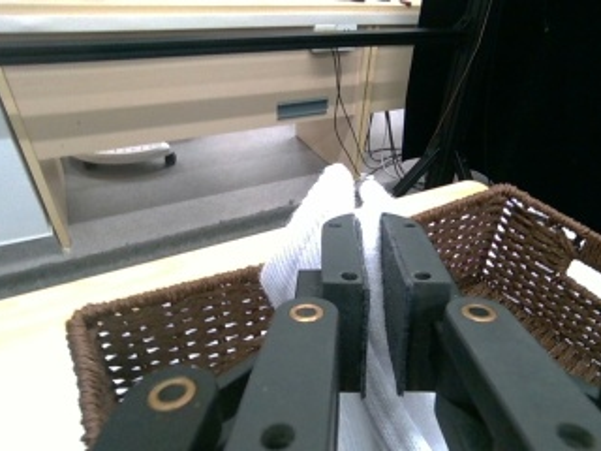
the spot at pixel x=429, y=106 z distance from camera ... 5.0 ft.
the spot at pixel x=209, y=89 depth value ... 4.5 ft.
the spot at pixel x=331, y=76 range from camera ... 5.0 ft.
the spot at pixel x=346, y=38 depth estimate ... 3.9 ft.
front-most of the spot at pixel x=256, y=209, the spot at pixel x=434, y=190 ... The spot at pixel x=434, y=190.
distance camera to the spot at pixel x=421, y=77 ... 4.8 ft.
